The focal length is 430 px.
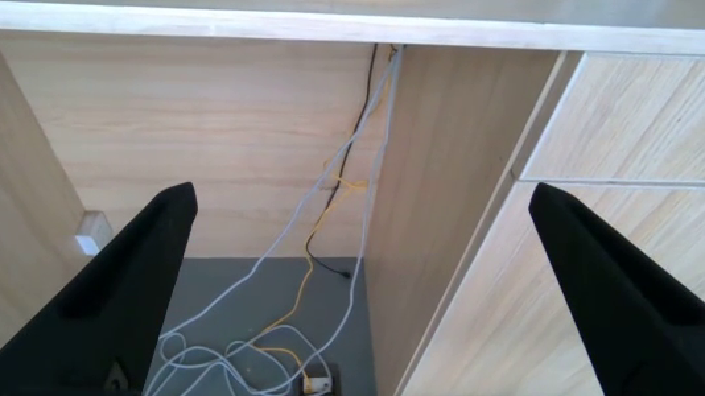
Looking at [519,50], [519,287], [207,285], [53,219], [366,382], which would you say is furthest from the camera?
[207,285]

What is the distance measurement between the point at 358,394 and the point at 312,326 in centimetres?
20.9

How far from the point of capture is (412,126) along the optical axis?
2.536 feet

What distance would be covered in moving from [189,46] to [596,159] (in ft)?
2.396

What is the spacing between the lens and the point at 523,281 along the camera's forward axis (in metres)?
0.536

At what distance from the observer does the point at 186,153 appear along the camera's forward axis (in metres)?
1.007

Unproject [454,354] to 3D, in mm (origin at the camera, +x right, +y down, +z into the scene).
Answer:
(162, 246, 686)

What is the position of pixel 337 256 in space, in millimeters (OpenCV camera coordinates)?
(-41, 178, 1310)

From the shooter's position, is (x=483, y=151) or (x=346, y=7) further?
(x=483, y=151)

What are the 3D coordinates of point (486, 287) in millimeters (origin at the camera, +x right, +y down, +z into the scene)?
(166, 110, 541)

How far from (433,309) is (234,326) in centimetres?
70.3

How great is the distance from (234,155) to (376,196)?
1.175 feet

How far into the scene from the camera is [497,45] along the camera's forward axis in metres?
0.298

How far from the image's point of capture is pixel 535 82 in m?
0.367

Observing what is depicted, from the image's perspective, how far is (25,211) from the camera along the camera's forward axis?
0.874 metres

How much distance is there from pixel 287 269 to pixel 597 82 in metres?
1.054

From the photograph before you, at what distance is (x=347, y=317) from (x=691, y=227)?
0.861 metres

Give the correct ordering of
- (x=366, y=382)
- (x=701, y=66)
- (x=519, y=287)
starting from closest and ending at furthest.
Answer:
(x=701, y=66) → (x=519, y=287) → (x=366, y=382)

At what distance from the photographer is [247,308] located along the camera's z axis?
1.193 m

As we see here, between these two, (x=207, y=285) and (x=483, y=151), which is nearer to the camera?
(x=483, y=151)

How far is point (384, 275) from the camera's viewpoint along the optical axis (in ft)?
3.245

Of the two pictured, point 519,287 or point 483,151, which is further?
point 519,287

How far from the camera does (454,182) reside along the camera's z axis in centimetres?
56.1
